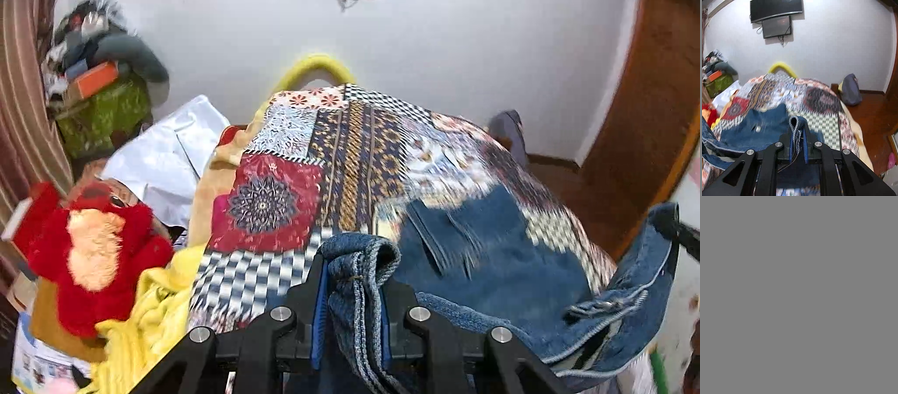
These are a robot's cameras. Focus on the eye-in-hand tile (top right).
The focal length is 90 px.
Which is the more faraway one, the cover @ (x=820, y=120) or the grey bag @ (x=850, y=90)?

The grey bag

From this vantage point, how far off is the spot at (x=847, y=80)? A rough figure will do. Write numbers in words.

One thousand two hundred seventy-five millimetres

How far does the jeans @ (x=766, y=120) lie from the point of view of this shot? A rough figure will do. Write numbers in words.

Three hundred forty-four millimetres

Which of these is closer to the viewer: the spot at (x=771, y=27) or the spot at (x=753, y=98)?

The spot at (x=753, y=98)

